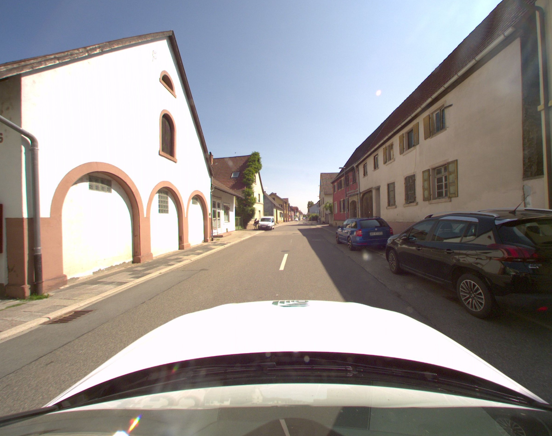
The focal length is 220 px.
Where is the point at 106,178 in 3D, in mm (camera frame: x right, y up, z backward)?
(-5283, 1217, -7291)

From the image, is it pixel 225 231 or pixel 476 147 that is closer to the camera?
pixel 476 147

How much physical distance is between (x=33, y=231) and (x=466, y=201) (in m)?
12.2

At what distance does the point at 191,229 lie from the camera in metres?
13.3

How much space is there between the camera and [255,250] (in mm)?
10516

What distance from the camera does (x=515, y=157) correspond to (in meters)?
5.86

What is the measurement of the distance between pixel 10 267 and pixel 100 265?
1989mm

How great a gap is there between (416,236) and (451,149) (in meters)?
5.66

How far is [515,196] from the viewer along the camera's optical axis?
19.4 ft

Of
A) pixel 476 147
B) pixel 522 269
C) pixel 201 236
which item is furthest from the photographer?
pixel 201 236

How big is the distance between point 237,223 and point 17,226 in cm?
2538

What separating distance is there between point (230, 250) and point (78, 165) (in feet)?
21.2

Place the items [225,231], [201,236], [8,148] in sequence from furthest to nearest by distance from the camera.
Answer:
[225,231] > [201,236] > [8,148]

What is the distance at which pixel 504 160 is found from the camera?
6.22 m

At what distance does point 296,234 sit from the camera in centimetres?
1947

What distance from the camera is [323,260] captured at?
764 cm

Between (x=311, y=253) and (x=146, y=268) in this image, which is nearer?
(x=146, y=268)

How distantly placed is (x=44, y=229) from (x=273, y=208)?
150 ft

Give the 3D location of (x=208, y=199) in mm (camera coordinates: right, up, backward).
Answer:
(-4523, 1241, -15294)

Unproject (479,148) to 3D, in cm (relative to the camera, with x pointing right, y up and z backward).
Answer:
(671, 224, -704)

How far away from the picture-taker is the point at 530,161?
225 inches

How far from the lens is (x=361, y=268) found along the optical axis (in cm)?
636

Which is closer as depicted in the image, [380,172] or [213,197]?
[380,172]
